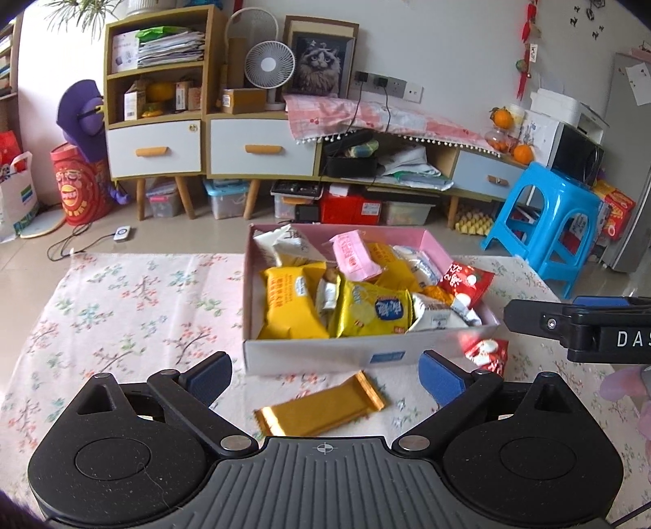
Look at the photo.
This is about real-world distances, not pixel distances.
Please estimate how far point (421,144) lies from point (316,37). roughly 638 mm
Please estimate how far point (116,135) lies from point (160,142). roughly 180 mm
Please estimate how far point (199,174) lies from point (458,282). roughly 952 mm
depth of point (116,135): roughly 773 mm
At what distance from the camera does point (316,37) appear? roughly 892 mm
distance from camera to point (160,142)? roughly 834 mm
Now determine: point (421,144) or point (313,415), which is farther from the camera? point (421,144)
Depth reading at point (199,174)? roughly 953 mm
